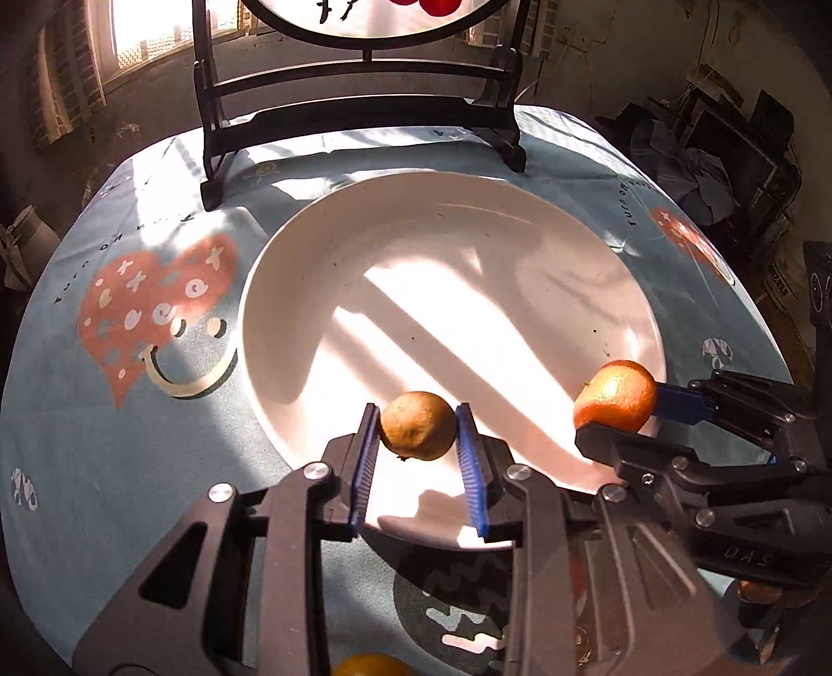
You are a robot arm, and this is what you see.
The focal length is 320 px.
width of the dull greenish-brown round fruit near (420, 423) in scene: 2.7 centimeters.
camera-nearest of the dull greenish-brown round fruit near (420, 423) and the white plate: The dull greenish-brown round fruit.
